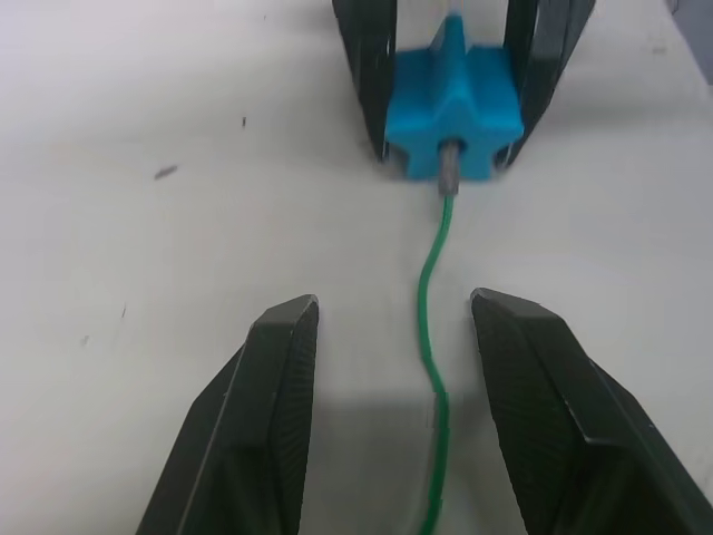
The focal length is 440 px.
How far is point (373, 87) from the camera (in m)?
0.105
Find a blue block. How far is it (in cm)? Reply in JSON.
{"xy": [453, 91], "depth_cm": 9.4}
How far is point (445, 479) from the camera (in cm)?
8.7
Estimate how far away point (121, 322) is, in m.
0.111
